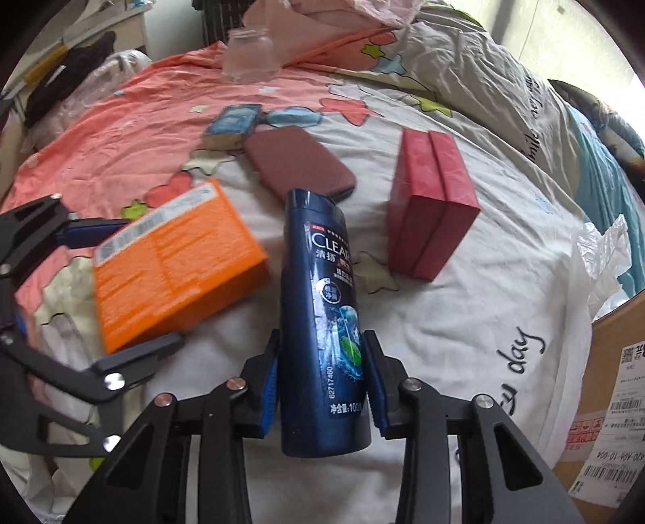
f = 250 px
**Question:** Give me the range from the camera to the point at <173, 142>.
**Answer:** 21 centimeters

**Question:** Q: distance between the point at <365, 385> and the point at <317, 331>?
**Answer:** 3 centimeters

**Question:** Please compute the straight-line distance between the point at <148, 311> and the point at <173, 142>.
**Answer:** 22 centimeters

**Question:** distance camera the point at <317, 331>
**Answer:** 10 centimeters

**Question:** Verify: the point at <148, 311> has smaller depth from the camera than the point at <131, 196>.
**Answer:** Yep

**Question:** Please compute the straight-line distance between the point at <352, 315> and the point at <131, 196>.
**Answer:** 23 centimeters

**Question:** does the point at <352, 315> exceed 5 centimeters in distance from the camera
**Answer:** Yep

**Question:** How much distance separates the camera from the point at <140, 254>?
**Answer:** 11 centimeters

